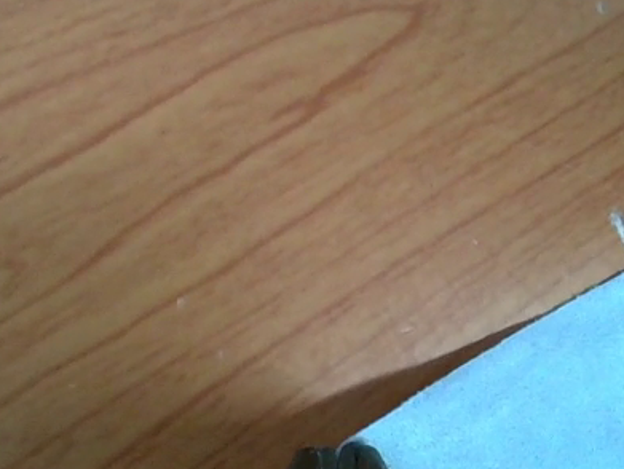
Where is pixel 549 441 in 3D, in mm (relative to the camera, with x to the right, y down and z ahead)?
(42, 36, 107)

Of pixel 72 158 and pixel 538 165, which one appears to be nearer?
pixel 72 158

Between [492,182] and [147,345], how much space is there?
0.063 m

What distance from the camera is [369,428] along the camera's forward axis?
9.9cm

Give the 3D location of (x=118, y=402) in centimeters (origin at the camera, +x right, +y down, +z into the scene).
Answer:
(-2.8, 2.4, 8.9)

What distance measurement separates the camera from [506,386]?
0.346ft

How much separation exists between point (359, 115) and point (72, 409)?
6.2 cm

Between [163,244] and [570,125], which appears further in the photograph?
[570,125]

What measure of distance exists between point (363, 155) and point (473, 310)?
3.2 centimetres

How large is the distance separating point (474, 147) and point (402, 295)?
29 millimetres

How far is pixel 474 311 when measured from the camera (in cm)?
10.5

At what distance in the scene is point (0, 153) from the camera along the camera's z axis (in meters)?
0.087

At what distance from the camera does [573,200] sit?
0.367ft

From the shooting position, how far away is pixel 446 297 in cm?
10.4

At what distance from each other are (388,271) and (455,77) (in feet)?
0.116

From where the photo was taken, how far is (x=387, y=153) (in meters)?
0.103

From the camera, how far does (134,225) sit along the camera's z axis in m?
0.091

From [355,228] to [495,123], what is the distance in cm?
3.2

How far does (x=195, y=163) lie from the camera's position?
94 millimetres

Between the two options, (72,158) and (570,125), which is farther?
(570,125)

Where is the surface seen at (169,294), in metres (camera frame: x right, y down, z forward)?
(-0.021, 0.009, 0.092)
